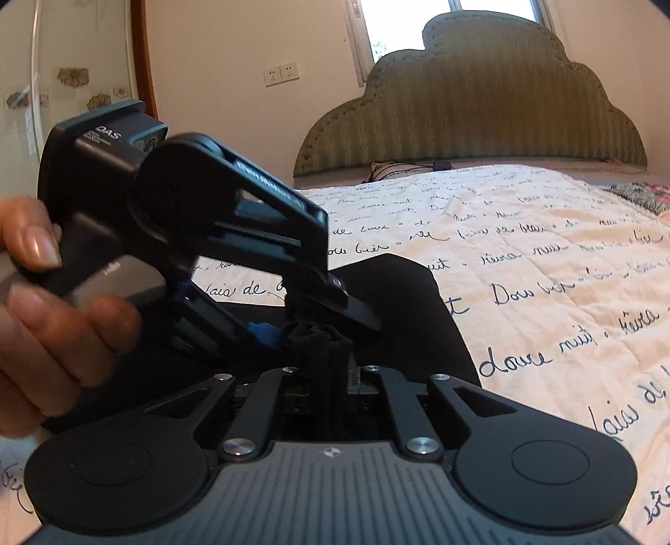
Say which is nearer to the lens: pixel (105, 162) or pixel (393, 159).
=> Pixel (105, 162).
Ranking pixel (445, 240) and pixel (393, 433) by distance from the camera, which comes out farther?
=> Pixel (445, 240).
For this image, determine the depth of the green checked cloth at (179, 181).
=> No green checked cloth visible.
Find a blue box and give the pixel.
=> Not in frame.
